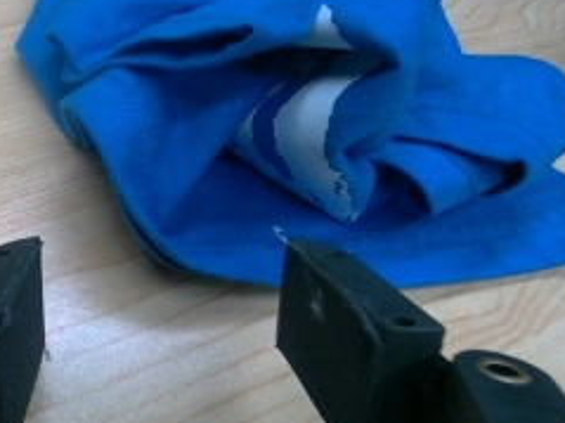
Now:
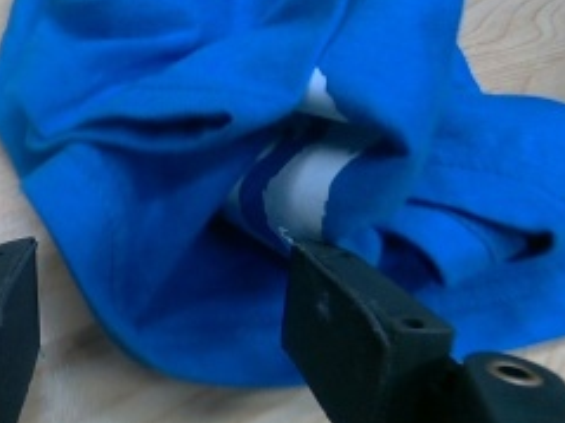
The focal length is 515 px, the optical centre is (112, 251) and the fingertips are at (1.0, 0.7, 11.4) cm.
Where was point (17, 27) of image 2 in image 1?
out of view
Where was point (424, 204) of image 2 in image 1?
[414, 141]
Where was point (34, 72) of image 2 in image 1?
[71, 16]
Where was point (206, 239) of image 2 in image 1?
[222, 168]
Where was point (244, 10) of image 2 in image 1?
out of view
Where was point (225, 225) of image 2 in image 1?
[237, 160]
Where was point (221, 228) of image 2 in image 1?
[233, 161]
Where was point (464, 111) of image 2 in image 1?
[449, 67]
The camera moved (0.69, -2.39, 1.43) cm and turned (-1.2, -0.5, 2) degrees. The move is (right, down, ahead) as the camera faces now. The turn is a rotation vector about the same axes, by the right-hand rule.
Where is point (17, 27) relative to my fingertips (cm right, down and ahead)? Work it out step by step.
In image 1: out of view, so can't triangulate
Depth by eye ≈ 15.7 cm
Right of the camera = (x - centre x) × depth / focal length = (17 - 112) × 15.7 / 515 = -2.9 cm
Down from the camera = (y - centre y) × depth / focal length = (27 - 251) × 15.7 / 515 = -6.8 cm
From the fingertips = (right, down, depth) - fingertips = (-2.9, -6.8, 15.7) - (1.0, 0.7, 11.4) = (-3.9, -7.5, 4.3) cm
Would closing now pinch that exact spot? no
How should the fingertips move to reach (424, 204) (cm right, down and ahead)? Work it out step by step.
In image 1: (414, 141)
Lens distortion: small
With the camera's turn undone = (414, 141) rotated by (1.2, 0.5, -2) degrees = (417, 118)
Shift in y = 118 - 204 = -86 px
Pixels from centre = 118 - 251 = -133 px
Depth = (focal length × move down - pixels from centre × move ahead) / shift = (515 × (-2.39) - (-133) × 1.43) / (-86) = (-1230.85 - (-190.19)) / (-86) = -1040.66 / (-86) = 12.1 cm
Right of the camera = (x - centre x) × depth / focal length = (424 - 112) × 12.1 / 515 = 7.3 cm
Down from the camera = (y - centre y) × depth / focal length = (204 - 251) × 12.1 / 515 = -1.1 cm
From the fingertips = (right, down, depth) - fingertips = (7.3, -1.1, 12.1) - (1.0, 0.7, 11.4) = (6.3, -1.8, 0.7) cm
Would closing now pinch that exact spot? no
